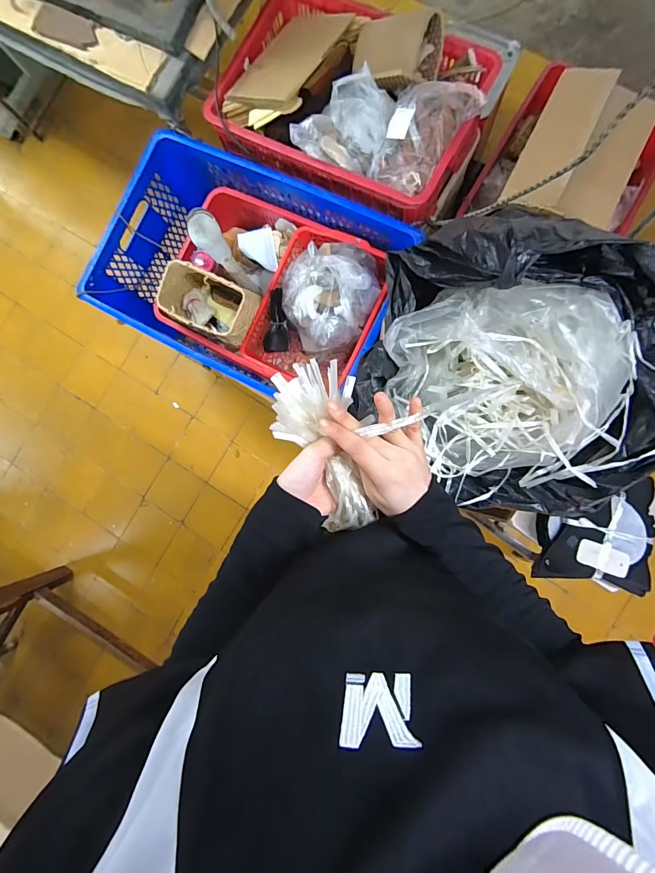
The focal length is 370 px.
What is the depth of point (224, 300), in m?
0.971
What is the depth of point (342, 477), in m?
0.352
